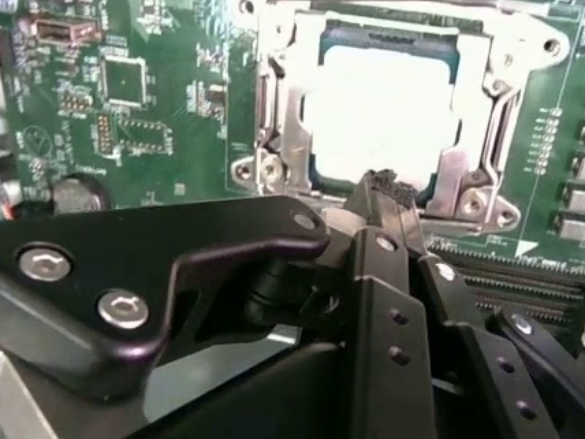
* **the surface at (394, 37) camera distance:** 16.2 centimeters
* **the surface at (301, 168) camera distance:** 18.5 centimeters
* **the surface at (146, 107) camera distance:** 20.0 centimeters
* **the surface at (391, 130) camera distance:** 17.0 centimeters
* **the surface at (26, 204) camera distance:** 23.0 centimeters
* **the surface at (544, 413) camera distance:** 8.4 centimeters
